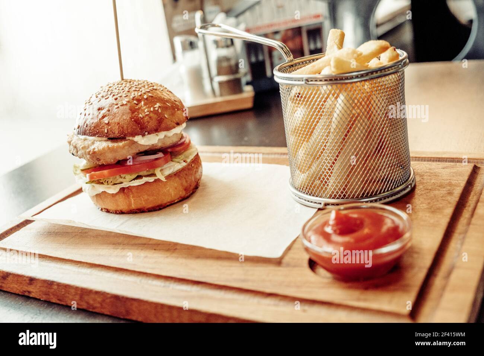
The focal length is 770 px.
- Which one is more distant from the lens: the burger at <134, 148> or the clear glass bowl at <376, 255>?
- I'd go with the burger.
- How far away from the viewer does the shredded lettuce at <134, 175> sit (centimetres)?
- Maybe 60.4 cm.
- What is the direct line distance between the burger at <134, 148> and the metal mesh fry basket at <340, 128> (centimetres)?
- Just about 16.5 cm.
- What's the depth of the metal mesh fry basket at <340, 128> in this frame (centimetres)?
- Somewhere near 53.3 cm.
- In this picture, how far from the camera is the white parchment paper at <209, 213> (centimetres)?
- The white parchment paper at <209, 213> sits about 58.9 cm away.
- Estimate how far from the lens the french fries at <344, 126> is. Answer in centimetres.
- It's roughly 53.3 cm from the lens.
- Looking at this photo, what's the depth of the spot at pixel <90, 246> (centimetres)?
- Somewhere near 57.5 cm.
